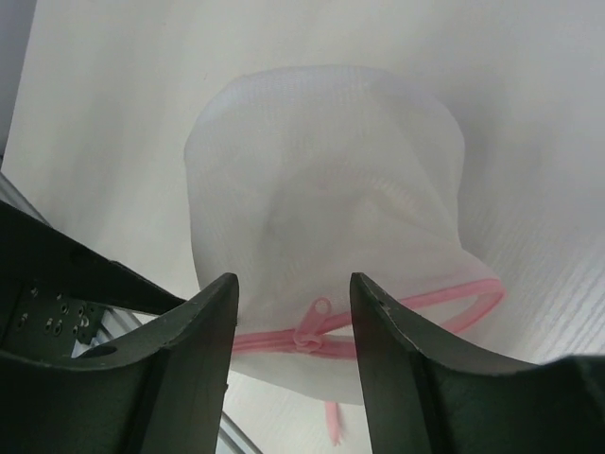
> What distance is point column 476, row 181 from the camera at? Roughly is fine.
about 9 inches
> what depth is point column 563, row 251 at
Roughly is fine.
about 9 inches
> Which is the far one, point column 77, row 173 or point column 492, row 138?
point column 77, row 173
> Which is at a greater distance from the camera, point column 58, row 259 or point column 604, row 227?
point column 604, row 227
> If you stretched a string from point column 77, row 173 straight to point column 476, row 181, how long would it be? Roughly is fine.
about 18 inches
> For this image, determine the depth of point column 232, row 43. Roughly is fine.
about 13 inches
